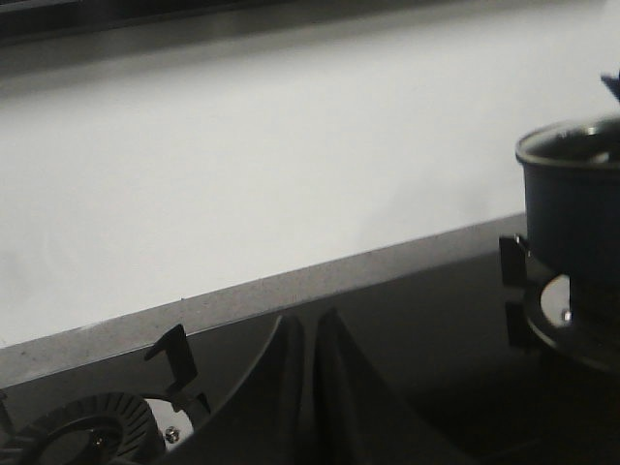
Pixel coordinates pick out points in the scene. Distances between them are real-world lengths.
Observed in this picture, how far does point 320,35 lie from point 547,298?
0.356m

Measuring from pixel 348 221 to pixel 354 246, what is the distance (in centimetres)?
3.6

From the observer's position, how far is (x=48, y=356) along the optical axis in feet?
1.664

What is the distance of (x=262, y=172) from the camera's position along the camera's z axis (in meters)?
0.571

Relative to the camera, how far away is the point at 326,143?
1.882 feet

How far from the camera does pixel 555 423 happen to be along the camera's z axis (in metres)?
0.296

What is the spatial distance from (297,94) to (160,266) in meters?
0.265

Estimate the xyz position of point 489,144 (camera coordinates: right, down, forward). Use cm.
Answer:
(22.8, -8.4, 60.9)

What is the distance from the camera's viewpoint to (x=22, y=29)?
450 millimetres

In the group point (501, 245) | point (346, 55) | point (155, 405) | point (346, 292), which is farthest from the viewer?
point (346, 55)

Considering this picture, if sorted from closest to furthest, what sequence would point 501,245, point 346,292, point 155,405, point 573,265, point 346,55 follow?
point 573,265 < point 155,405 < point 501,245 < point 346,292 < point 346,55

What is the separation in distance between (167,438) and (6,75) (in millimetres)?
396

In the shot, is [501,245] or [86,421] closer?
[86,421]

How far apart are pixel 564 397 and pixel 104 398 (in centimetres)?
32.5

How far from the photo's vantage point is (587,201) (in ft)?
0.982

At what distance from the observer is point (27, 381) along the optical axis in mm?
465

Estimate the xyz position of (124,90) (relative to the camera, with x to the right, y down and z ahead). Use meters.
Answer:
(-0.201, -0.130, 0.516)

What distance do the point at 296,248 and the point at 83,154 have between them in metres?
0.269

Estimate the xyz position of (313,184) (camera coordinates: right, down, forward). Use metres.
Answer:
(0.003, -0.033, 0.586)

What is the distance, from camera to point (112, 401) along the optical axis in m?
0.355

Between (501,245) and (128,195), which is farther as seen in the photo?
(128,195)

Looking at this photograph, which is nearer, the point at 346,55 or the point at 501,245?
the point at 501,245

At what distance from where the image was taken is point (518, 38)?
57.6cm
